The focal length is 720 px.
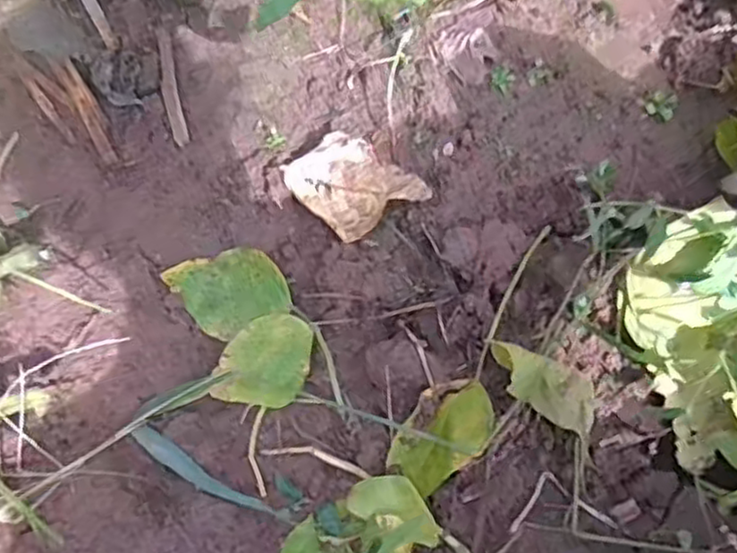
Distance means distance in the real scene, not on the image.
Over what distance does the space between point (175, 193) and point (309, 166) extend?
0.108m

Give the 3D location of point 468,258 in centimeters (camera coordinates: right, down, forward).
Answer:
(7.1, -1.3, 50.8)

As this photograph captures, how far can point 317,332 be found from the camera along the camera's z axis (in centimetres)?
48.5

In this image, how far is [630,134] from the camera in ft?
1.854

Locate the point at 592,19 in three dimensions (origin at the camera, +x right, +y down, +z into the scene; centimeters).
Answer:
(19.3, -22.2, 61.8)

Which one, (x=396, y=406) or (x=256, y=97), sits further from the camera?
(x=256, y=97)

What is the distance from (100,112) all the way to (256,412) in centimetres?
27.1

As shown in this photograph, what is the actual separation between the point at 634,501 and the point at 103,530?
33.0 centimetres

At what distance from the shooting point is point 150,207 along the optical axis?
1.784 feet

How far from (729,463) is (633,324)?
10.6 centimetres

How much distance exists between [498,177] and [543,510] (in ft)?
0.791

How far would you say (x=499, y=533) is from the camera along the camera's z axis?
0.441m

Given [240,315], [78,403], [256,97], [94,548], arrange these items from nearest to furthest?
[94,548] → [78,403] → [240,315] → [256,97]

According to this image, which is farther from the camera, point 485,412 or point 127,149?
point 127,149

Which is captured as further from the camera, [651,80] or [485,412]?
[651,80]

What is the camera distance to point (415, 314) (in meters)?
0.499

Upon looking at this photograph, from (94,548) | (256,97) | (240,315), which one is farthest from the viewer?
(256,97)

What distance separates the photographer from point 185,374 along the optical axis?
474 millimetres

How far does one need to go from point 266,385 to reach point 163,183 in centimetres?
18.5

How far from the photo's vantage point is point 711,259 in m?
0.462

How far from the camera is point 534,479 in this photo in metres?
0.466

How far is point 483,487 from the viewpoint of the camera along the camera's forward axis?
455mm

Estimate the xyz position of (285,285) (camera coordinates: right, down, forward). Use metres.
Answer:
(-0.059, 0.007, 0.509)
